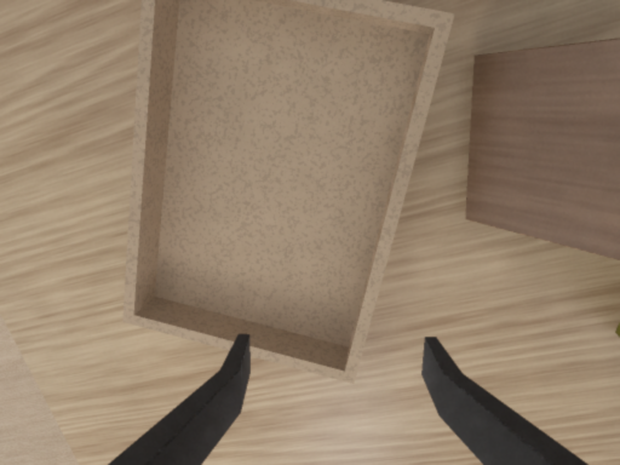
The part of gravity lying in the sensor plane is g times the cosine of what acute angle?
70°
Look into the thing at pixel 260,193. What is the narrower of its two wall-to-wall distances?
123 millimeters
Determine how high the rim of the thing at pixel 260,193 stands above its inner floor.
24 millimeters
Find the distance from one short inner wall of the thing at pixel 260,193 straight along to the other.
173 millimeters
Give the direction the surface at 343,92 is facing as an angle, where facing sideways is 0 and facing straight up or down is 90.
90°
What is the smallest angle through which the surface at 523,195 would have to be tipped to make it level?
51°
